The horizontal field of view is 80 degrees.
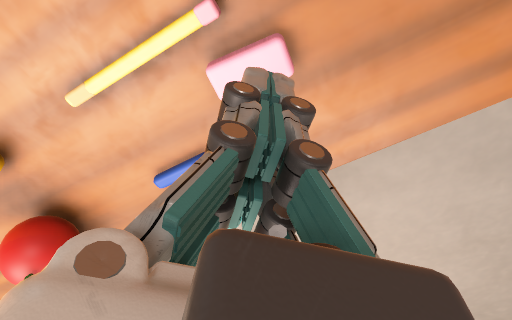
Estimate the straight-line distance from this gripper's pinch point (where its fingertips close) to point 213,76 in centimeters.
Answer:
8.8

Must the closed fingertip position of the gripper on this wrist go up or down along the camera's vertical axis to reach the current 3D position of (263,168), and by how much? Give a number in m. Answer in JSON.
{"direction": "down", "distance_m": 0.018}

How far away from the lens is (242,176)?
0.099m

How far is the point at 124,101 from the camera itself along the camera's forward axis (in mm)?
251

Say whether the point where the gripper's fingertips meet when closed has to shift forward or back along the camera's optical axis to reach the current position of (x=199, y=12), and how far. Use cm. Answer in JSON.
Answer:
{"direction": "forward", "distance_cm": 4.9}

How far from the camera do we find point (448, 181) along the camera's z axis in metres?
1.284

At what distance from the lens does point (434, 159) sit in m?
1.220

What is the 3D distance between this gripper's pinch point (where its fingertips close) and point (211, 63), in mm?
94

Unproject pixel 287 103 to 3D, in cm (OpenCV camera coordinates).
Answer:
(1.3, -2.3, 12.2)

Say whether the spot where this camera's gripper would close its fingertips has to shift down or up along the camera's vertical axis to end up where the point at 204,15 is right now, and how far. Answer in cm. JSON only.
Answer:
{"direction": "up", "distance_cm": 7.9}

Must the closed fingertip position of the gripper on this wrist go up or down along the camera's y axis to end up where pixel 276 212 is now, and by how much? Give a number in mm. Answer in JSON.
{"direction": "down", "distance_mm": 34}

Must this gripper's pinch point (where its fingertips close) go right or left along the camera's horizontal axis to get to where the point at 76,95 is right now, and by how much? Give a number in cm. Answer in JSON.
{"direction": "left", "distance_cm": 13.9}

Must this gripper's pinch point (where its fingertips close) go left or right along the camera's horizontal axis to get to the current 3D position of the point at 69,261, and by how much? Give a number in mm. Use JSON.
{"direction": "left", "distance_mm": 30}

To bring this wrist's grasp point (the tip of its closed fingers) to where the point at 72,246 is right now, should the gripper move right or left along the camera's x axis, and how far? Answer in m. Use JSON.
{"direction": "left", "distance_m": 0.031}

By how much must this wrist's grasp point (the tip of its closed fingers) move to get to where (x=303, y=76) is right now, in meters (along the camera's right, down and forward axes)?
(0.036, -0.049, 0.086)

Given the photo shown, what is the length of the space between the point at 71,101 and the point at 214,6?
0.136 metres

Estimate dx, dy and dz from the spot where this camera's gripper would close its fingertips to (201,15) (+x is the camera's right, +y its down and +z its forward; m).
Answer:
(-0.036, -0.079, 0.050)

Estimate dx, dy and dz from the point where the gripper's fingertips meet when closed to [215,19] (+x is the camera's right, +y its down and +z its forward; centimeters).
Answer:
(-2.7, -7.8, 5.4)
